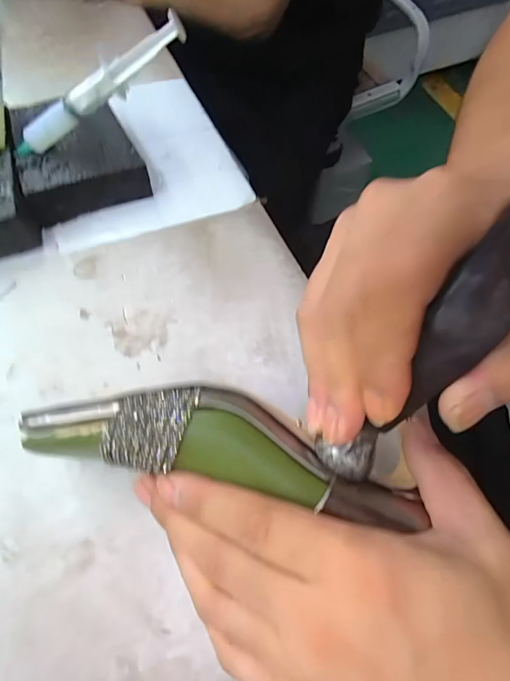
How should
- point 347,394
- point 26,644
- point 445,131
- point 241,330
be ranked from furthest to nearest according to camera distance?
1. point 445,131
2. point 241,330
3. point 26,644
4. point 347,394

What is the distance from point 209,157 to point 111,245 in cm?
11.5

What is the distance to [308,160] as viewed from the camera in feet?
2.54

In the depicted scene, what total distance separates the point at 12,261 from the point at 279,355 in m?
0.21

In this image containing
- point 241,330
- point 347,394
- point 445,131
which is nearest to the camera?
point 347,394

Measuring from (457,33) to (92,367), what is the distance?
5.512ft

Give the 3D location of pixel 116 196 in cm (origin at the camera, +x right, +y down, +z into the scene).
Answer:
(-10.5, -11.0, 31.1)

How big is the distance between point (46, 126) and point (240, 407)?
0.826ft

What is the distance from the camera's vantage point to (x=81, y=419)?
17.7 centimetres

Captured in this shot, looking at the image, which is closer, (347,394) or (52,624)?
(347,394)

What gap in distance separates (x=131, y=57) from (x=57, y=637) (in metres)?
0.33

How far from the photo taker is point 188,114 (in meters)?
0.37

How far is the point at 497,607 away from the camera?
5.49 inches

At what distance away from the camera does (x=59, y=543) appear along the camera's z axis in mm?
217

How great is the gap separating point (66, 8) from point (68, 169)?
264mm

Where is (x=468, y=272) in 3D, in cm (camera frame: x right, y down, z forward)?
(7.0, -2.2, 13.6)

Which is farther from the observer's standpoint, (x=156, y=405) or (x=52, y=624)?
(x=52, y=624)

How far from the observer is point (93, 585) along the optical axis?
0.682 ft

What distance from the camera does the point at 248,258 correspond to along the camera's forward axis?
0.30 metres

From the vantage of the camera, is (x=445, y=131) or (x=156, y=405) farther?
(x=445, y=131)

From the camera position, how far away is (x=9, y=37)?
16.13 inches

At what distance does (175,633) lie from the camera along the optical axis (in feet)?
0.66

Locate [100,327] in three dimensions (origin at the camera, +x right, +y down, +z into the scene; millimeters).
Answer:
(-106, -9, 278)
